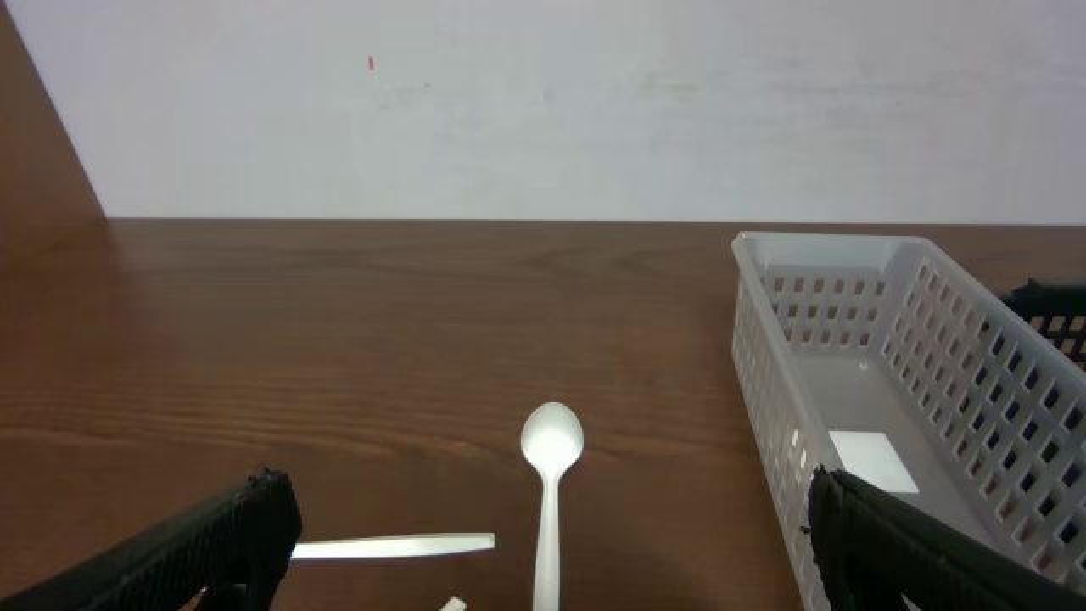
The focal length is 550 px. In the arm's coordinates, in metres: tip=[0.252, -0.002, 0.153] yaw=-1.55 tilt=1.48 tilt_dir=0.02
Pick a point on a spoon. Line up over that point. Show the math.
Spoon: at (552, 437)
Where the gripper would land: below the image
Error right in the image ≈ 0.004 m
Error up in the image ≈ 0.169 m
Image right, in the arm's axes = (cos(yaw), sin(yaw)) = (cos(-1.55), sin(-1.55)) = (0.021, -1.000)
Image up, in the arm's axes = (-sin(yaw), cos(yaw)) = (1.000, 0.021)
Move = error right × image right + error up × image up = 0.004 × (0.021, -1.000) + 0.169 × (1.000, 0.021) = (0.169, 0.000) m
New position = tip + move = (0.252, -0.002) + (0.169, 0.000) = (0.421, -0.002) m
Distance to move = √(0.169² + 0.000²) = 0.169 m
Already lined up (within 0.02 m)? 0.169 ≥ 0.02, so no
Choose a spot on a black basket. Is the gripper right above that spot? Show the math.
Black basket: at (1058, 306)
Where the gripper would land: below the image
Error right in the image ≈ 0.291 m
Error up in the image ≈ 0.202 m
Image right, in the arm's axes = (cos(yaw), sin(yaw)) = (cos(-1.55), sin(-1.55)) = (0.021, -1.000)
Image up, in the arm's axes = (-sin(yaw), cos(yaw)) = (1.000, 0.021)
Move = error right × image right + error up × image up = 0.291 × (0.021, -1.000) + 0.202 × (1.000, 0.021) = (0.208, -0.287) m
New position = tip + move = (0.252, -0.002) + (0.208, -0.287) = (0.460, -0.289) m
Distance to move = √(0.208² + (-0.287)²) = 0.354 m
Lined up (within 0.02 m)? 0.354 ≥ 0.02, so no
